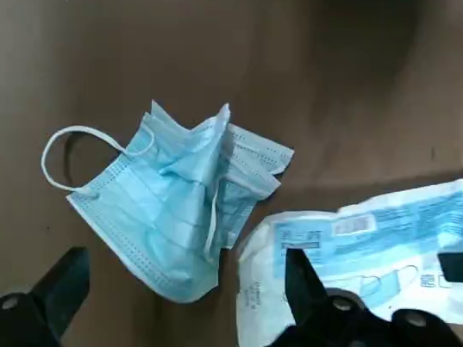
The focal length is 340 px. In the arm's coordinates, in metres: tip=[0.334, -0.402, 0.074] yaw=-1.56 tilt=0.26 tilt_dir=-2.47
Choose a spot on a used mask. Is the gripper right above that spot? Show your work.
Used mask: at (180, 201)
Spot straight below the gripper: (185, 228)
Error right in the image: about -0.001 m
Error up in the image: about 0.009 m
Image right, in the arm's axes = (cos(yaw), sin(yaw)) = (cos(-1.56), sin(-1.56)) = (0.011, -1.000)
Image up, in the arm's axes = (-sin(yaw), cos(yaw)) = (1.000, 0.011)
Move = error right * image right + error up * image up = -0.001 * (0.011, -1.000) + 0.009 * (1.000, 0.011) = (0.009, 0.001) m
New position = tip + move = (0.334, -0.402) + (0.009, 0.001) = (0.343, -0.401) m
Length of the move = sqrt(0.009^2 + 0.001^2) = 0.009 m
Lined up (within 0.02 m)? 0.009 < 0.02, so yes
